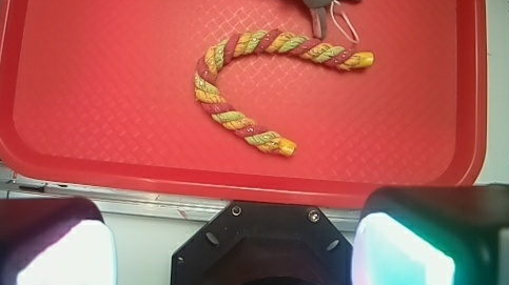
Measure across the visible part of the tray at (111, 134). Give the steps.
True size ≈ 42.2 cm
Edges: (0, 5), (483, 43)
Size in pixels = sqrt((483 - 0)^2 + (43 - 5)^2) = 484 px
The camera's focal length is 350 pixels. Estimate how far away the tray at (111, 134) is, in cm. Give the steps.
Depth = focal length * true size / size in pixels = 350 * 42.2 / 484 = 30.5 cm
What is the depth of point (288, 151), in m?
0.282
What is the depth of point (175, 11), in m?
0.304
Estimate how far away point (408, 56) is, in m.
0.292
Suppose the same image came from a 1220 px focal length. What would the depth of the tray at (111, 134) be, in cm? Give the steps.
Depth = focal length * true size / size in pixels = 1220 * 42.2 / 484 = 106.4 cm
